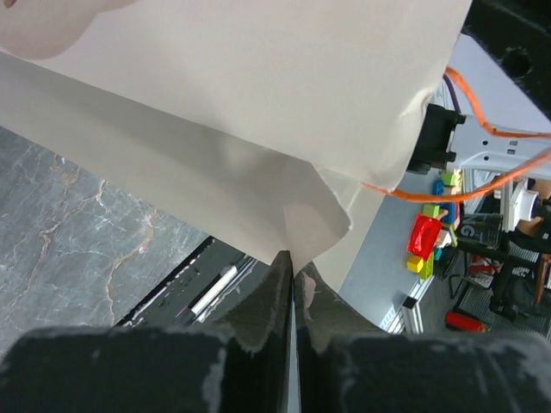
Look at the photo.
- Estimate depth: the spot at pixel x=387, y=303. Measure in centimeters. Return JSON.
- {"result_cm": 78.5}
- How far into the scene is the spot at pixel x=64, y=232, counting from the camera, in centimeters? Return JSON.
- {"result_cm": 30.8}
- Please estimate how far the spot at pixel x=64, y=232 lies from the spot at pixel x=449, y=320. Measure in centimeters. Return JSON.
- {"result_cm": 411.8}
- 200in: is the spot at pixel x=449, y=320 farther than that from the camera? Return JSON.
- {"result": false}
